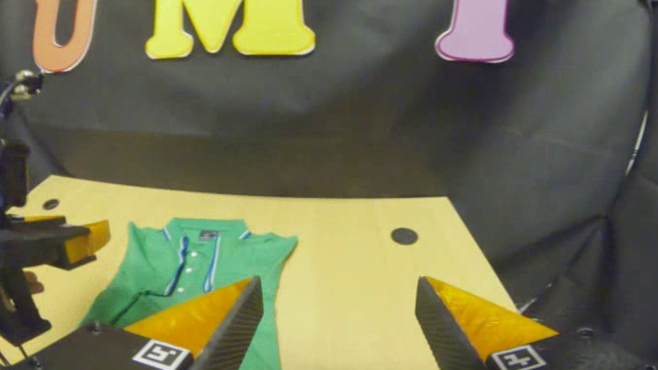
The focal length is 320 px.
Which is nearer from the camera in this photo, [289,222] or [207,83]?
[207,83]

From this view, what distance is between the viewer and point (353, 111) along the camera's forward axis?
21.63 inches

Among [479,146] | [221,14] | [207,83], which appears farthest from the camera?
[479,146]

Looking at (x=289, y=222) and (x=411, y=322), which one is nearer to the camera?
(x=411, y=322)

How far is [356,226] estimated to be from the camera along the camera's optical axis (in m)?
0.620

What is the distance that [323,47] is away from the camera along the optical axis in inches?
18.87

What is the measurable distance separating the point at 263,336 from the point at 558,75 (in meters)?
0.720

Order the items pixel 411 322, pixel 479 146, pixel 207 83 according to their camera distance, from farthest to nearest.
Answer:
pixel 479 146
pixel 207 83
pixel 411 322

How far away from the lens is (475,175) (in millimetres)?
634

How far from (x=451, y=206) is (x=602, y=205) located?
38.4cm

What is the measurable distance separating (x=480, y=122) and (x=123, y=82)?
0.746 m

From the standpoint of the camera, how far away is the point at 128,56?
494 millimetres

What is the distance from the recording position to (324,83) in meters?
0.516

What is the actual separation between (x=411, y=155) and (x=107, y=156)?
71.7 centimetres

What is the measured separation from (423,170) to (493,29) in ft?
1.186

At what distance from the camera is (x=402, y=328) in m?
0.399

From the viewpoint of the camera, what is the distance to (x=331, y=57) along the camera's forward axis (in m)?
0.488

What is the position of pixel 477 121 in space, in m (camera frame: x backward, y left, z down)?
(-0.557, -0.294, -0.136)

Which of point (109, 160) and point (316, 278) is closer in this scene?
point (316, 278)

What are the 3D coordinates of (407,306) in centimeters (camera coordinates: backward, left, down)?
(-43.7, -11.5, 21.4)

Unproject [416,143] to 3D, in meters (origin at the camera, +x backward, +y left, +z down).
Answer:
(-0.601, -0.176, -0.093)

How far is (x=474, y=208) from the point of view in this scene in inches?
26.21

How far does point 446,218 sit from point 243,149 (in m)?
0.455
